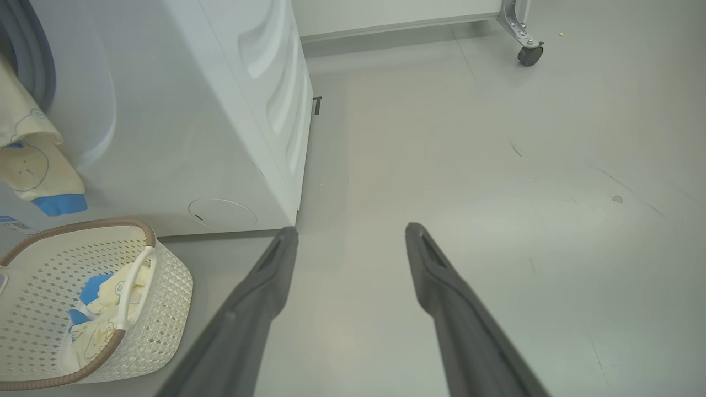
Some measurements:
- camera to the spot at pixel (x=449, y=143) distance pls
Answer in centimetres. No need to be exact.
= 60
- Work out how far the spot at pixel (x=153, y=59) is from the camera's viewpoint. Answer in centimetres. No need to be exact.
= 23
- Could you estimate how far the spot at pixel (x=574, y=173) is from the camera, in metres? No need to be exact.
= 0.52
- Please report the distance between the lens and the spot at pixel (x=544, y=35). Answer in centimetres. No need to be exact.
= 81
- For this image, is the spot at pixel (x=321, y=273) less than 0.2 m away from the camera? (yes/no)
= no
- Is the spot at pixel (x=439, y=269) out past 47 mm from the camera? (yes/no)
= yes
